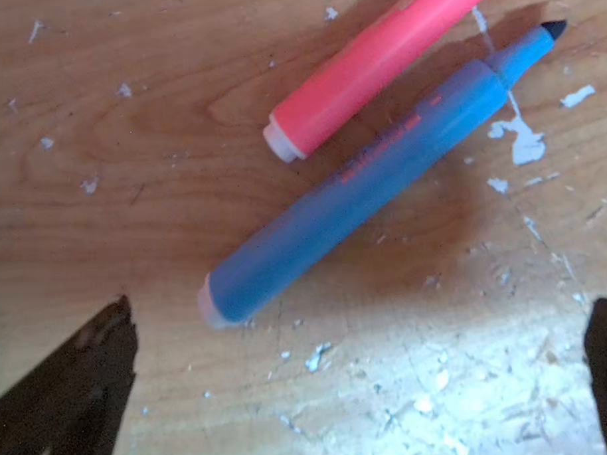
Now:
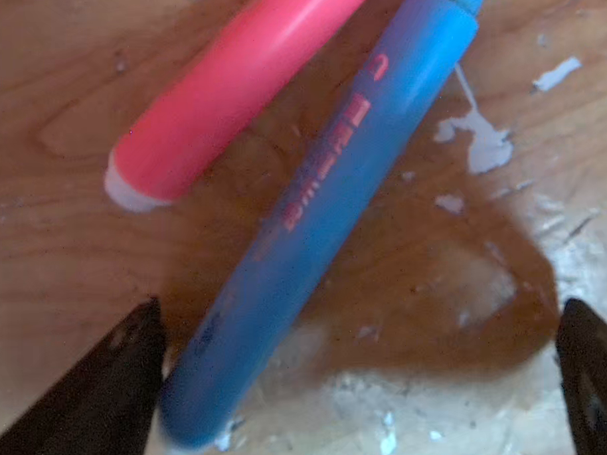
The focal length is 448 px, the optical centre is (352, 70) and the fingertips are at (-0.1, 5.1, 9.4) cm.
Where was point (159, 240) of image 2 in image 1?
[283, 191]
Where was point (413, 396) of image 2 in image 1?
[464, 341]
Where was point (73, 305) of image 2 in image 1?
[213, 237]
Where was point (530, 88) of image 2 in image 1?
[559, 104]
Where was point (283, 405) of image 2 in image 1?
[361, 336]
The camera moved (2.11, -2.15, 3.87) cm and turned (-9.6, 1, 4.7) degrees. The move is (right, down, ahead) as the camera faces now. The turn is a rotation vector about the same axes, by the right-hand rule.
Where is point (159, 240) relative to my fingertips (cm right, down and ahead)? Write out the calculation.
Match in image 1: (283, 191)
Lens distortion: small
Corrected for the turn = (283, 191) rotated by (9.6, -1, -4.7) degrees = (284, 119)
Shift in x = 284 - 159 = 125 px
Pixels from centre = 284 - 352 = -68 px
Depth = (focal length · move right - pixels from centre · move ahead) / shift = (448 · 2.11 - (-68) · 3.87) / 125 = (945.28 - (-263.16)) / 125 = 1208.44 / 125 = 9.7 cm
Right of the camera ≈ -4.2 cm
Down from the camera ≈ 3.4 cm
Offset = (right, down, depth) - fingertips = (-4.2, 3.4, 9.7) - (-0.1, 5.1, 9.4) = (-4.1, -1.7, 0.3) cm
Between the fingers? maybe
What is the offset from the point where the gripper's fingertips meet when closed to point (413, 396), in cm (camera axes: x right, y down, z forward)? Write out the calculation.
Match in image 1: (464, 341)
Lens distortion: small
Corrected for the turn = (464, 341) rotated by (9.6, -1, -4.7) degrees = (464, 238)
Shift in y = 238 - 396 = -158 px
Pixels from centre = 238 - 70 = 168 px
Depth = (focal length · move down - pixels from centre · move ahead) / shift = (448 · (-2.15) - 168 · 3.87) / (-158) = (-963.2 - 650.16) / (-158) = -1613.36 / (-158) = 10.2 cm
Right of the camera ≈ 1.4 cm
Down from the camera ≈ 7.0 cm
Offset = (right, down, depth) - fingertips = (1.4, 7.0, 10.2) - (-0.1, 5.1, 9.4) = (1.5, 1.9, 0.8) cm
Between the fingers? no
